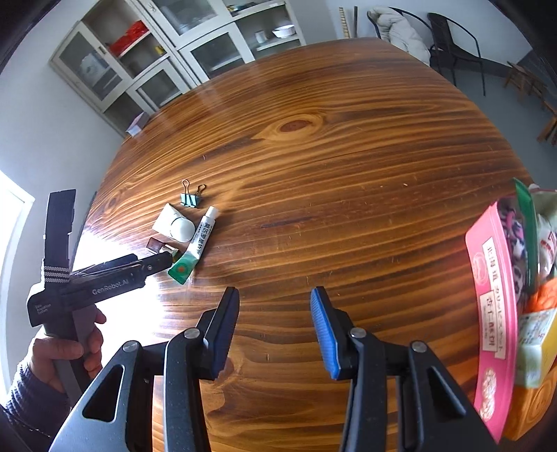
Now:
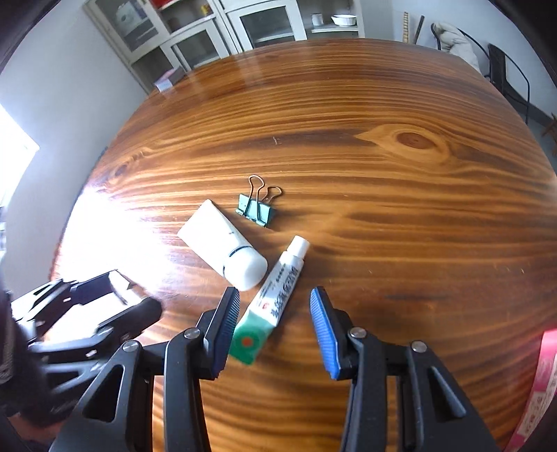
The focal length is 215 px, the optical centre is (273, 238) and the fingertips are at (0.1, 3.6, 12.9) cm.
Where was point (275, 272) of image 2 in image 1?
[198, 228]
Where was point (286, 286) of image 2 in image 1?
[202, 234]
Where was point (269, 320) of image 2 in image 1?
[195, 256]
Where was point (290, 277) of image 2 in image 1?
[205, 229]
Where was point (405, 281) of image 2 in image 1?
[275, 214]
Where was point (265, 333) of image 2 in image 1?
[192, 264]
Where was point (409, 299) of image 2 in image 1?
[278, 225]
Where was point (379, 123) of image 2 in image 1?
[270, 123]
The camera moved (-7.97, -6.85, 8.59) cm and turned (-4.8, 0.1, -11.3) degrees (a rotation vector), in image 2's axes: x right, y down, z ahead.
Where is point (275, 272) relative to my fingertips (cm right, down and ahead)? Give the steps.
Match in image 1: (198, 228)
Lens distortion: small
Without the rotation = (198, 228) rotated by (4.8, -0.1, 11.3) degrees = (202, 195)
Shift in y = 195 − 272 = -77 px
Pixels from centre = 195 − 238 = -43 px
Depth = (focal length × move down − pixels from centre × move ahead) ÷ shift = (215 × (-6.85) − (-43) × 8.59) ÷ (-77) = (-1472.75 − (-369.37)) ÷ (-77) = -1103.38 ÷ (-77) = 14.3 cm
Right of the camera = (x − centre x) × depth ÷ focal length = (275 − 273) × 14.3 ÷ 215 = 0.1 cm
Down from the camera = (y − centre y) × depth ÷ focal length = (272 − 238) × 14.3 ÷ 215 = 2.3 cm
Offset = (right, down, depth) − fingertips = (0.1, 2.3, 14.3) − (0.1, 3.6, 12.9) = (0.0, -1.3, 1.4) cm
Is that point where the fingertips would close? no
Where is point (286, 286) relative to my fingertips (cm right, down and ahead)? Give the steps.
Match in image 1: (202, 234)
Lens distortion: small
Without the rotation = (202, 234) rotated by (4.8, -0.1, 11.3) degrees = (205, 202)
Shift in y = 202 − 286 = -84 px
Pixels from centre = 202 − 238 = -36 px
Depth = (focal length × move down − pixels from centre × move ahead) ÷ shift = (215 × (-6.85) − (-36) × 8.59) ÷ (-84) = (-1472.75 − (-309.24)) ÷ (-84) = -1163.51 ÷ (-84) = 13.9 cm
Right of the camera = (x − centre x) × depth ÷ focal length = (286 − 273) × 13.9 ÷ 215 = 0.8 cm
Down from the camera = (y − centre y) × depth ÷ focal length = (286 − 238) × 13.9 ÷ 215 = 3.1 cm
Offset = (right, down, depth) − fingertips = (0.8, 3.1, 13.9) − (0.1, 3.6, 12.9) = (0.7, -0.5, 1.0) cm
Is that point where the fingertips would close? maybe
